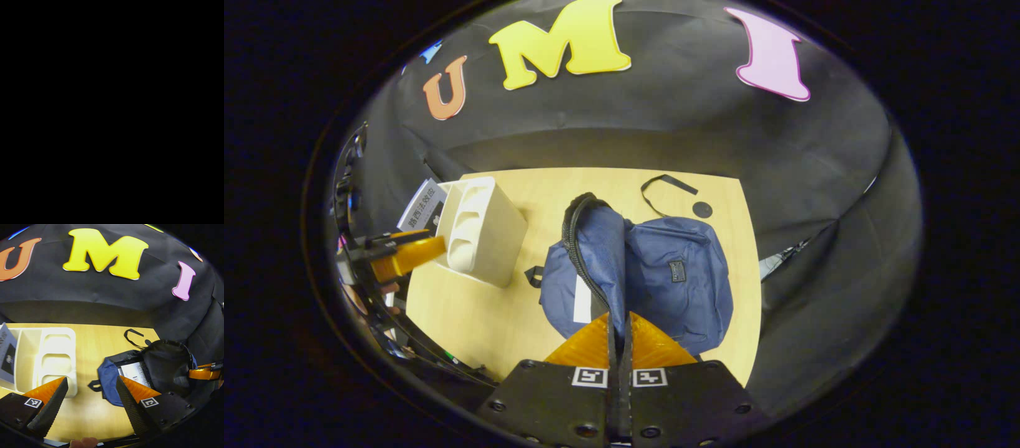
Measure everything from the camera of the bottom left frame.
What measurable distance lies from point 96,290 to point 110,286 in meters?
0.07

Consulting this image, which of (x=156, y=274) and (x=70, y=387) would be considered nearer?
(x=70, y=387)

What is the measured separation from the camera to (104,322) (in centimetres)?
58.3

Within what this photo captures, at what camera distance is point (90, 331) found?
0.54m

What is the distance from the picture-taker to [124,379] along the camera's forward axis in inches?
5.19

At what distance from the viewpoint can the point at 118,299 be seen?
461mm

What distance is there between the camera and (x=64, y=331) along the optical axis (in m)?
0.25

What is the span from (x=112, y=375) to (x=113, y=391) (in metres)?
0.07

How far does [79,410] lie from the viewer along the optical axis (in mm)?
266

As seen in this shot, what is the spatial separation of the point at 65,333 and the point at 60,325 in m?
0.30

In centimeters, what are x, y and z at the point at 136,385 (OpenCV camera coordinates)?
(3.5, 7.2, 11.1)

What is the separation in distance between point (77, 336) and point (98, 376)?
24.5cm

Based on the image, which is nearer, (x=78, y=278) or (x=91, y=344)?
(x=78, y=278)

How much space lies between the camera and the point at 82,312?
0.49 meters

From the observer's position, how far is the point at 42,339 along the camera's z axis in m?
0.22

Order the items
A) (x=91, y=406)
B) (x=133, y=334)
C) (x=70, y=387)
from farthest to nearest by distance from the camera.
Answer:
(x=133, y=334) → (x=91, y=406) → (x=70, y=387)

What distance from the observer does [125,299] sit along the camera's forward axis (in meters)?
0.46

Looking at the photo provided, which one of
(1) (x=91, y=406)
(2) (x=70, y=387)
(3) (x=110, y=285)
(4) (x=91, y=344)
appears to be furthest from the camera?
(4) (x=91, y=344)

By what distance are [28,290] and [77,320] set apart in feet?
1.10

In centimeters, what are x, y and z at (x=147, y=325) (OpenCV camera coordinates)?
(25.9, -8.2, 68.5)

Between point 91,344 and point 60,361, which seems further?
point 91,344

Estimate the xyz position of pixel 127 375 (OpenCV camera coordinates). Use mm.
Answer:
(63, 166, 344)

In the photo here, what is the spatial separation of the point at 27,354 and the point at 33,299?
308 millimetres
